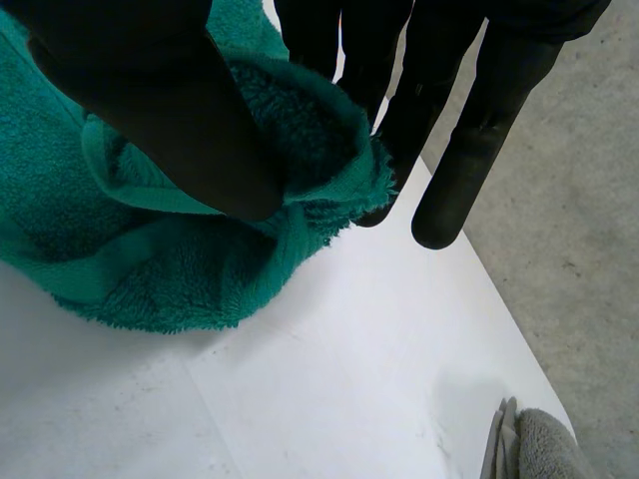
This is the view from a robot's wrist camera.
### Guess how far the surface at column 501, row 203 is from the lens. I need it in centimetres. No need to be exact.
Estimated at 59 cm.

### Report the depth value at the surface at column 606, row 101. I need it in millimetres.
504 mm from the camera.

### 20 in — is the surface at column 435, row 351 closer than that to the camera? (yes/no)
yes

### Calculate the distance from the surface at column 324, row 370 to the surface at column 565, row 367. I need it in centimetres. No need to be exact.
53 cm or so.

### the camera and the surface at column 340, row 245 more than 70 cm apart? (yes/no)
no

